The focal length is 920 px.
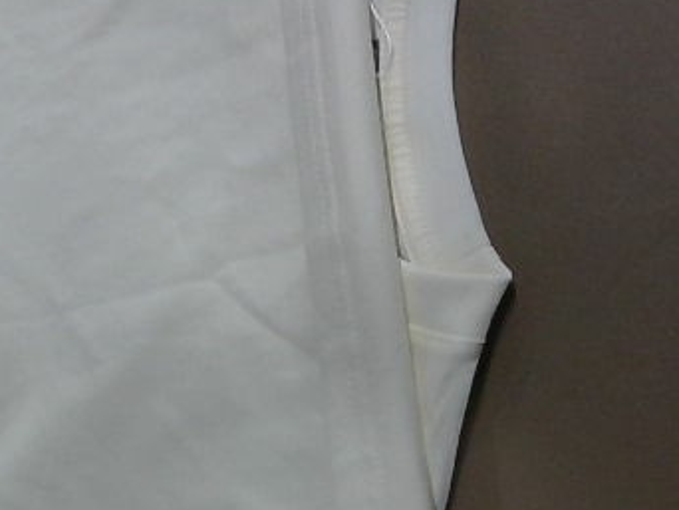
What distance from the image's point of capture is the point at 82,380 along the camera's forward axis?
38.1 centimetres

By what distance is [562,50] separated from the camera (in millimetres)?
288

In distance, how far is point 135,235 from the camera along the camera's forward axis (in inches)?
14.73

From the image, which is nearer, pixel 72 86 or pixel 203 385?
pixel 203 385

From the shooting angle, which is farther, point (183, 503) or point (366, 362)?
point (183, 503)

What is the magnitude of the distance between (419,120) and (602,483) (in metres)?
0.130

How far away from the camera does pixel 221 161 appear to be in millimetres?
355

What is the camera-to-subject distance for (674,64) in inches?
10.60

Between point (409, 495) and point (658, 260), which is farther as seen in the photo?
point (409, 495)

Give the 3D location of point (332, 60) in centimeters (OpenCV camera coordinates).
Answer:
(-0.2, -7.0, 32.8)

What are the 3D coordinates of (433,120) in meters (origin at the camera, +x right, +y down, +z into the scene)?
(0.032, -0.046, 0.308)

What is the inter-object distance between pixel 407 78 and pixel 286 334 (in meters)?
0.101

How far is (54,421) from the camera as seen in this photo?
1.264 feet

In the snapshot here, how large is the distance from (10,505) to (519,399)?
0.737 feet

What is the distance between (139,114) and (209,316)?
0.300ft

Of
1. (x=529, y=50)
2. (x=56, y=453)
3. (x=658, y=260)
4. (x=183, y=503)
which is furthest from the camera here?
(x=56, y=453)

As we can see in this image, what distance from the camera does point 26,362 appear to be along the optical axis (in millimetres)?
398

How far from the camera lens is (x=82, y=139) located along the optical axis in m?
0.395

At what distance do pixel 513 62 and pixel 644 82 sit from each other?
0.145 feet

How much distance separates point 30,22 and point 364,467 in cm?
25.5

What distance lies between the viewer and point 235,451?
339 millimetres

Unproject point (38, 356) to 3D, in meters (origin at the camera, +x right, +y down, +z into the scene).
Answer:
(-0.125, 0.042, 0.395)

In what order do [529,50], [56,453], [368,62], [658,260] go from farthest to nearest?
[56,453]
[368,62]
[529,50]
[658,260]
